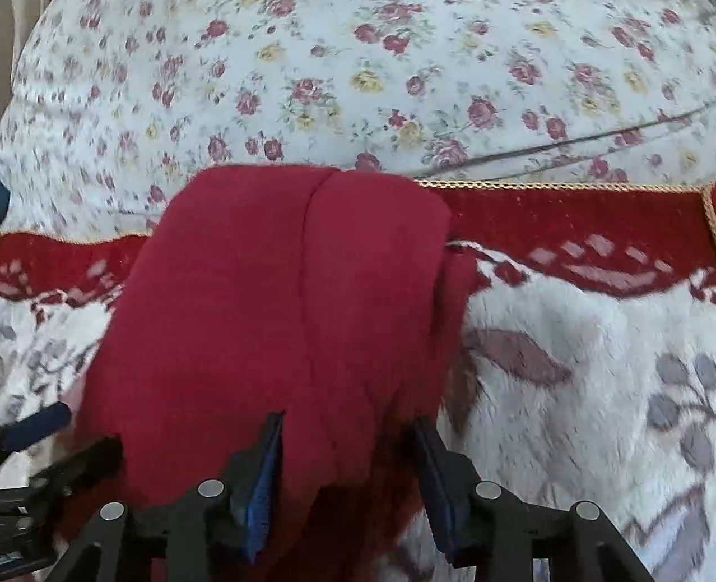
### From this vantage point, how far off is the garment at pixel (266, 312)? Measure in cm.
15.2

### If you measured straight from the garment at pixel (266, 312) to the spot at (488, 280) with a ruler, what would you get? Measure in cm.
13.1

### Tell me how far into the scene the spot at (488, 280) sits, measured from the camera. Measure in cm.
20.0

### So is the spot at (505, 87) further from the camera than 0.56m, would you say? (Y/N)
N.

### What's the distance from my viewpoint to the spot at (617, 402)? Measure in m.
0.132

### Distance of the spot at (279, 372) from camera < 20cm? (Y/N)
Y.

